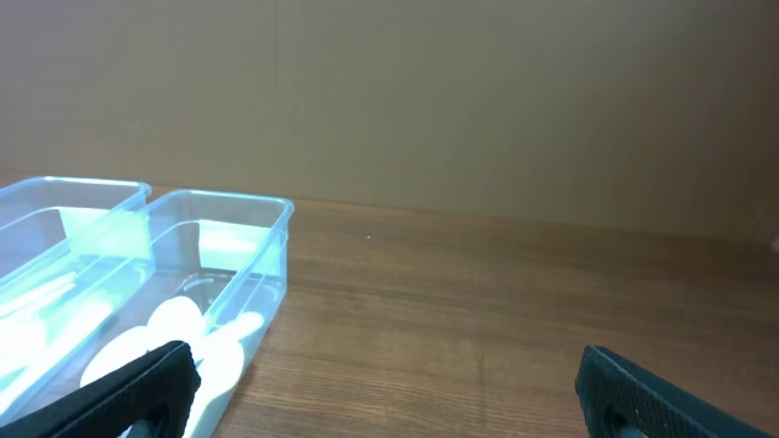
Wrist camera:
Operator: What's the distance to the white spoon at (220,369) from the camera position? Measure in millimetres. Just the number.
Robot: 304
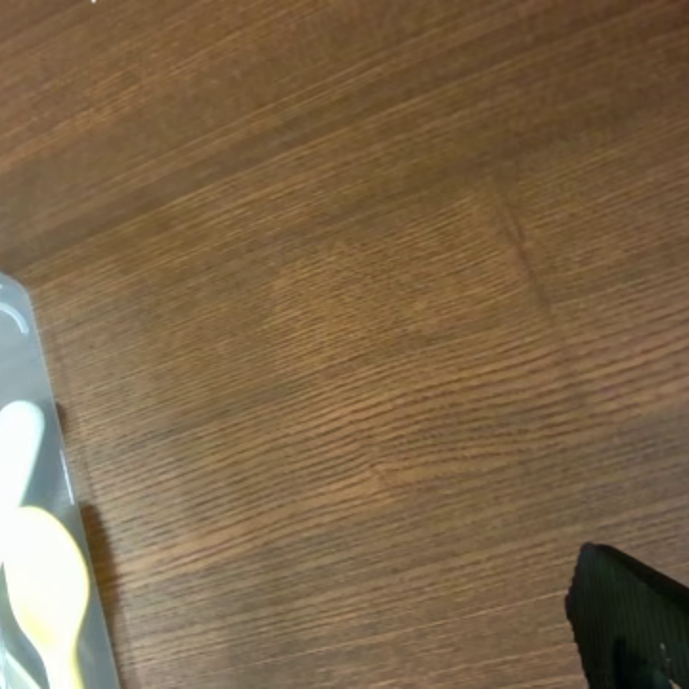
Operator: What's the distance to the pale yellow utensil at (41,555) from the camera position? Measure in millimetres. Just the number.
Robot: 236
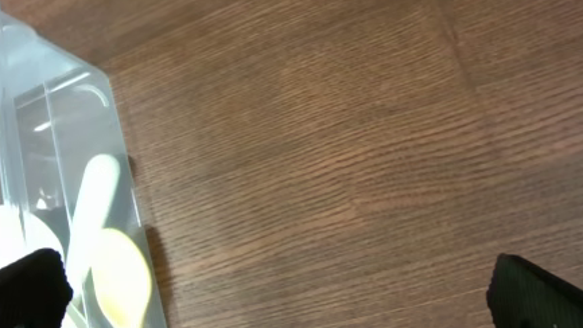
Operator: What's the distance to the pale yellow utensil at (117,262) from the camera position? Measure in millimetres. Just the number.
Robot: 236
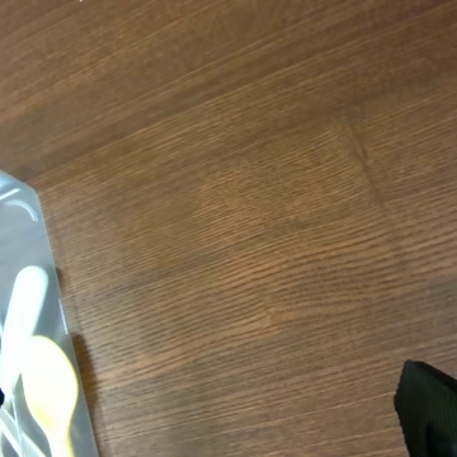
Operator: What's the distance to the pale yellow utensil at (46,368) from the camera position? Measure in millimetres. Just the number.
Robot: 236
